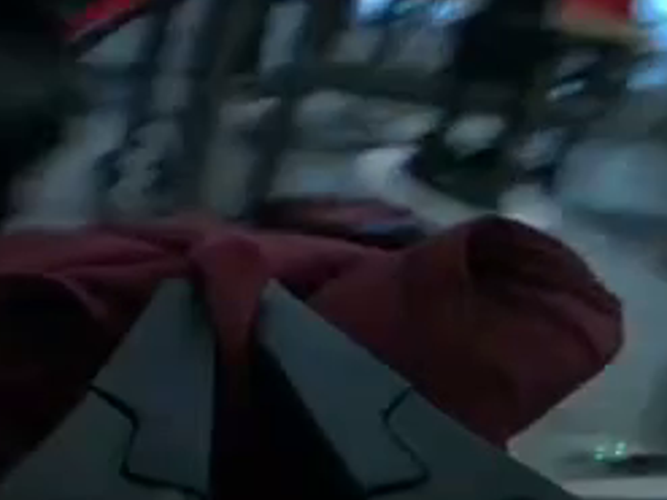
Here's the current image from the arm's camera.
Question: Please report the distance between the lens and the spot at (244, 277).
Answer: Depth: 0.103 meters.

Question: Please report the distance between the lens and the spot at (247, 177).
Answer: Depth: 2.727 meters.

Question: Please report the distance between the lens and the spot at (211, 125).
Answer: Depth: 2.697 meters.

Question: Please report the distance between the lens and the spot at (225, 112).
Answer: Depth: 2.710 meters.

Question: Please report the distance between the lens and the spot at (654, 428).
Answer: Depth: 2.664 meters.

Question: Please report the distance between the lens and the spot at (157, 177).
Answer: Depth: 2.815 meters.

